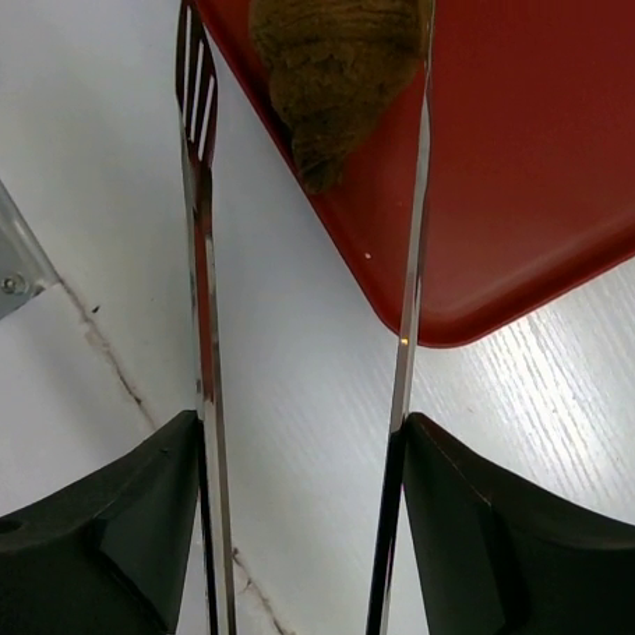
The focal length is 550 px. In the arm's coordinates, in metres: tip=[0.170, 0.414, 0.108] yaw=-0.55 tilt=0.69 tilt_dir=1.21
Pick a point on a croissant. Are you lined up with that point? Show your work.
Croissant: pixel (339, 59)
Spot straight below the gripper: (342, 340)
Error right in the picture ~ 0.002 m
Error up in the picture ~ 0.114 m
Picture right, in the arm's axes = (cos(yaw), sin(yaw)) = (cos(-0.55), sin(-0.55)) = (0.853, -0.523)
Picture up, in the arm's axes = (-sin(yaw), cos(yaw)) = (0.523, 0.853)
Move = error right * picture right + error up * picture up = 0.002 * (0.853, -0.523) + 0.114 * (0.523, 0.853) = (0.061, 0.096) m
Target = tip + move = (0.170, 0.414) + (0.061, 0.096) = (0.231, 0.510) m
Distance to move = sqrt(0.061**2 + 0.096**2) = 0.114 m
Lined up (within 0.02 m)? 0.114 >= 0.02, so no
